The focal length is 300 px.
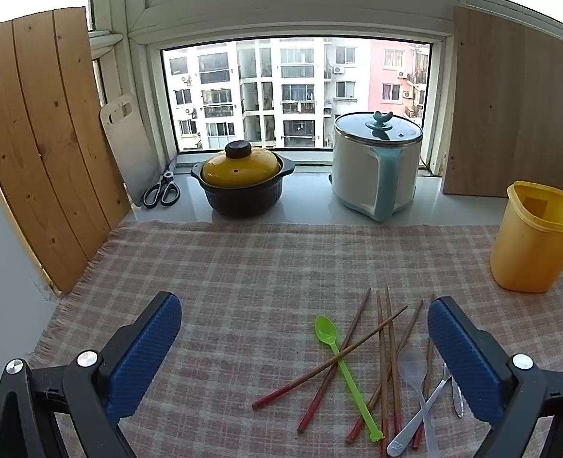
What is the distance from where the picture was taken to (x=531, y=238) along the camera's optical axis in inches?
11.53

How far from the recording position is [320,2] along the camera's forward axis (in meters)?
0.448

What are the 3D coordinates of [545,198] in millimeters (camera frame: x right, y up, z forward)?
(426, 41, 341)

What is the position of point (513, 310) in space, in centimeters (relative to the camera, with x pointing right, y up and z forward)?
(34.0, -12.8, 33.2)

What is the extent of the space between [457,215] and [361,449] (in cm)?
47.1

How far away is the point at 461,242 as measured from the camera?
0.458m

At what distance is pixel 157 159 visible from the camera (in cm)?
69.9

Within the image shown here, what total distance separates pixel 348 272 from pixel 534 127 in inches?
21.58

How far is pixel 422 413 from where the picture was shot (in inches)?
9.86

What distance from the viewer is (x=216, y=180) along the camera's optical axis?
0.514 metres

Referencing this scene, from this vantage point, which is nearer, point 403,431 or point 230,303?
point 403,431

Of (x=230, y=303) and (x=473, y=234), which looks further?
(x=473, y=234)

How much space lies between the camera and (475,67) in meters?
0.437

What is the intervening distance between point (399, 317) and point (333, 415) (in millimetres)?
160

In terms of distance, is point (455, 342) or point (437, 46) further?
point (437, 46)

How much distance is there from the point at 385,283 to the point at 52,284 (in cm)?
53.6

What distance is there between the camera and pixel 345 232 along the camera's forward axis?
506 mm

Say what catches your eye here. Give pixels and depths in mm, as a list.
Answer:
- chopsticks (383, 366): 301 mm
- checked cloth (228, 274): 446 mm
